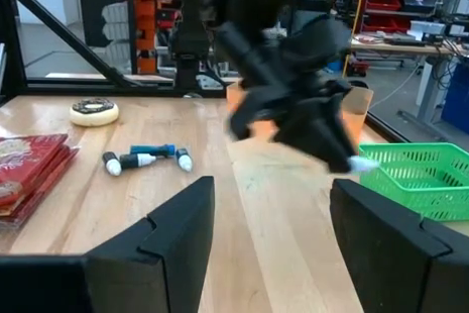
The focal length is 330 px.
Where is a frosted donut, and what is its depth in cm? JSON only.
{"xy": [93, 111], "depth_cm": 57.8}
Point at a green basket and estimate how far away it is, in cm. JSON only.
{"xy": [432, 177], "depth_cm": 47.0}
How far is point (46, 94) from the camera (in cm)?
70.9
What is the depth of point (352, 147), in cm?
32.2
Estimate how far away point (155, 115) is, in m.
0.64
